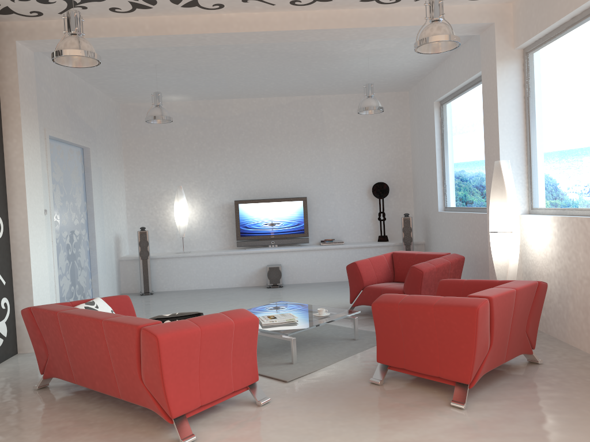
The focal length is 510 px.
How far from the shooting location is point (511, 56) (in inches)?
219

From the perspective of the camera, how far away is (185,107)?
9.68 meters

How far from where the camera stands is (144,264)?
8824 millimetres

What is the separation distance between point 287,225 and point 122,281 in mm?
3139

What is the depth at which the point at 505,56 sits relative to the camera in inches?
219

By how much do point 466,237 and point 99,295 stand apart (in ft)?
18.4

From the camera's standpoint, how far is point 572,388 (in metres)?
3.71

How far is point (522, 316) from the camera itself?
392cm

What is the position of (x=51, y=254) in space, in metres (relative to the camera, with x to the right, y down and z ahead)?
(-3.04, 0.41, 6.39)

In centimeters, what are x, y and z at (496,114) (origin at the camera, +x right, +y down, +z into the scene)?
(221, -117, 562)

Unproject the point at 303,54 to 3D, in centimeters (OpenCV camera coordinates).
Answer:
(12, -230, 704)

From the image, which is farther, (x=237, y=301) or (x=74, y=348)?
(x=237, y=301)

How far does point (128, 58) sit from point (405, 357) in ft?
17.5

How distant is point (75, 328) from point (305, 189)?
656 cm

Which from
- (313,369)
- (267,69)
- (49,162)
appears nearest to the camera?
(313,369)

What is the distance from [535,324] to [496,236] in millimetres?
1279

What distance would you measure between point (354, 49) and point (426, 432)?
5246 mm

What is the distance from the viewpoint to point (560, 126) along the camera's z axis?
4.97 m

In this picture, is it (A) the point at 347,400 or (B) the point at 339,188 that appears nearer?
(A) the point at 347,400

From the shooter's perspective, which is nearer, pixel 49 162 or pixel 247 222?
pixel 49 162

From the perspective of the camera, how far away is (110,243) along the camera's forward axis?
8688 millimetres

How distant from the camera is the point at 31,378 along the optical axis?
4564mm

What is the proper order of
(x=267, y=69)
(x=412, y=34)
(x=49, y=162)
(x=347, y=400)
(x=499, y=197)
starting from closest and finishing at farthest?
(x=347, y=400) < (x=499, y=197) < (x=412, y=34) < (x=49, y=162) < (x=267, y=69)
